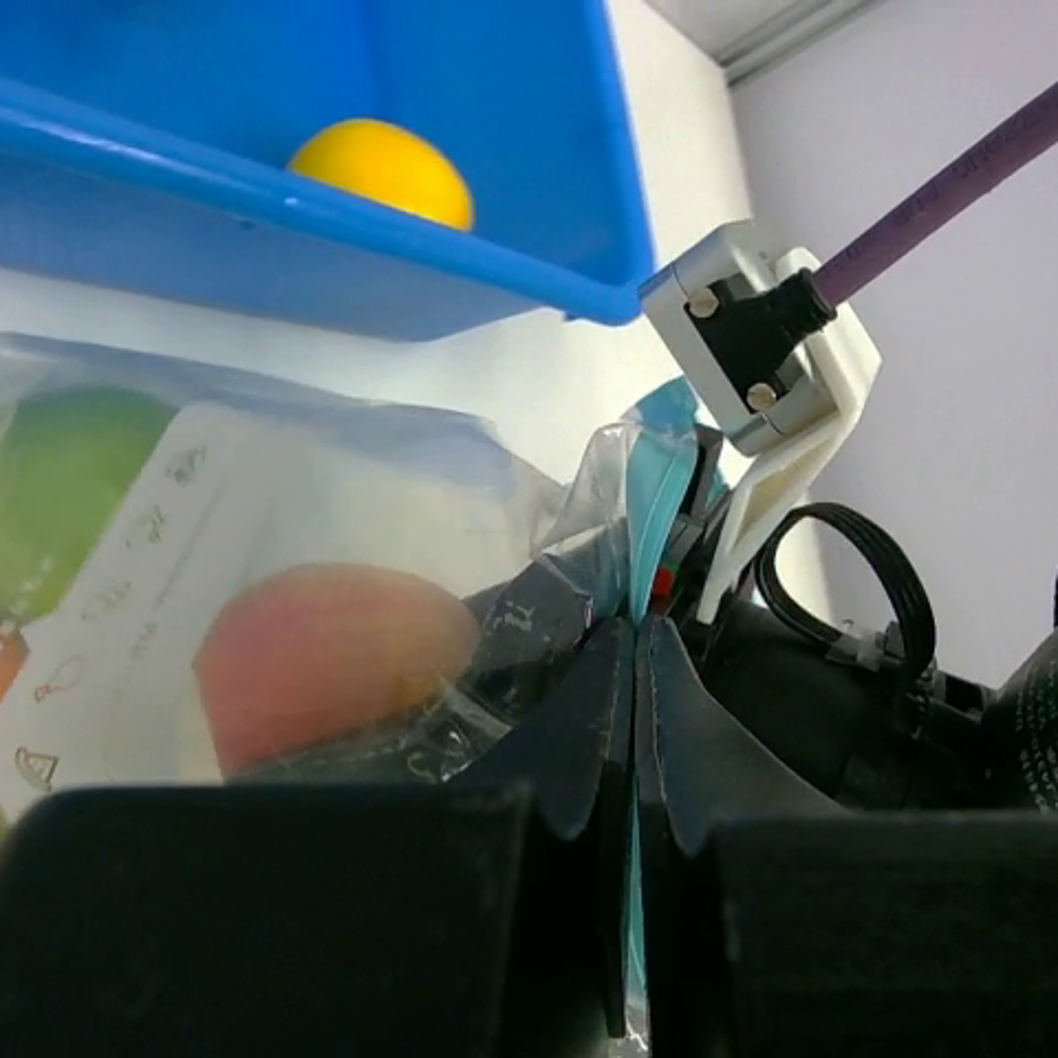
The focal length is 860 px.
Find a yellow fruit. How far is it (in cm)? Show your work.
Location: (384, 164)
Edge pixels: (314, 138), (468, 192)
Size in pixels = sqrt((468 - 314)^2 + (192 - 138)^2) = 163 px
True size: about 6.5 cm
Distance from the camera = focal length * true size / size in pixels = 860 * 6.5 / 163 = 34.3 cm
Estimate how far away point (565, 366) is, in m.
0.536
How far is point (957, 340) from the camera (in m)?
0.740
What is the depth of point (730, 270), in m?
0.153
